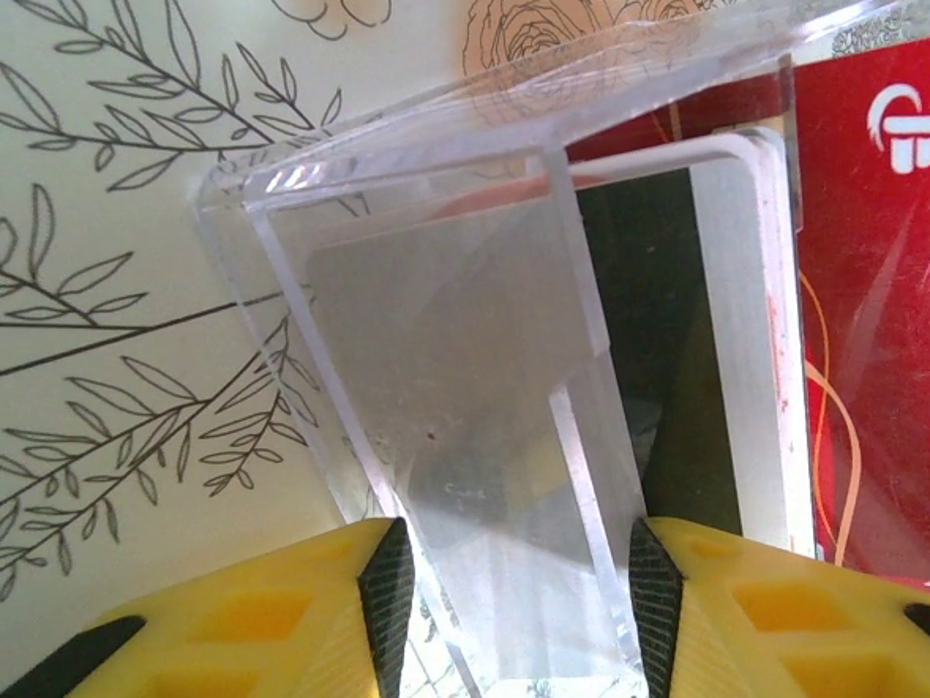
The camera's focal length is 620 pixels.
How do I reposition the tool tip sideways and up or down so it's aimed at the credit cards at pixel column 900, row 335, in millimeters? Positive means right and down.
+54, -32
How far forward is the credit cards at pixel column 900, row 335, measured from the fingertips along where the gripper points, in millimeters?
9
